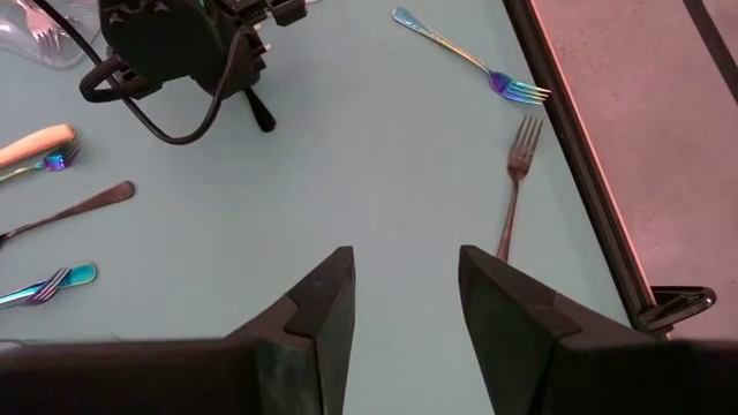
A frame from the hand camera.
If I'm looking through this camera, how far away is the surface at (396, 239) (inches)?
Maybe 15.5 inches.
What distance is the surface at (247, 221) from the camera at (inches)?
Maybe 15.6 inches.
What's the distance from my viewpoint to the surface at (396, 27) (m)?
About 0.445 metres from the camera.
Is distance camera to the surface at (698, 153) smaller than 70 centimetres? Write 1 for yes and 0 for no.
0
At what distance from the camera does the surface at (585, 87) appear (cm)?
Around 134.9 centimetres.
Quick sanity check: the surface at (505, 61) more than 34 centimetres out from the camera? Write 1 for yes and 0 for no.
1
